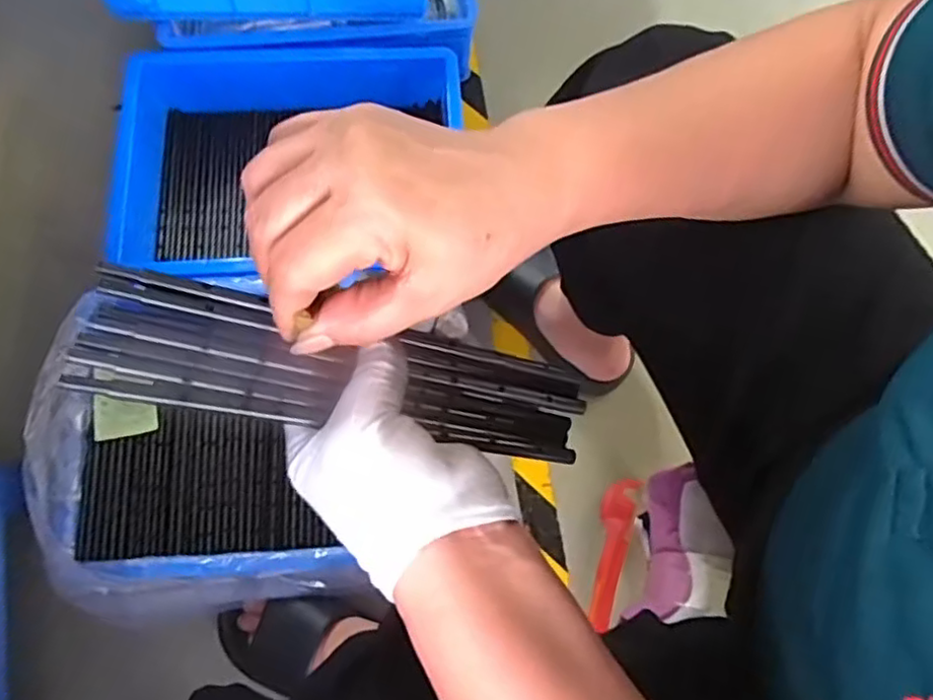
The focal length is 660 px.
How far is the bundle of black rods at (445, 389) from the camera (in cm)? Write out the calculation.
Endpoints: (76, 325), (572, 422)
Real span ≈ 23.0 cm
Apparent span = √((572 − 76)² + (422 − 325)²) = 505 px
Depth = focal length × real span / apparent span = 660 × 23.0 / 505 = 30.1 cm
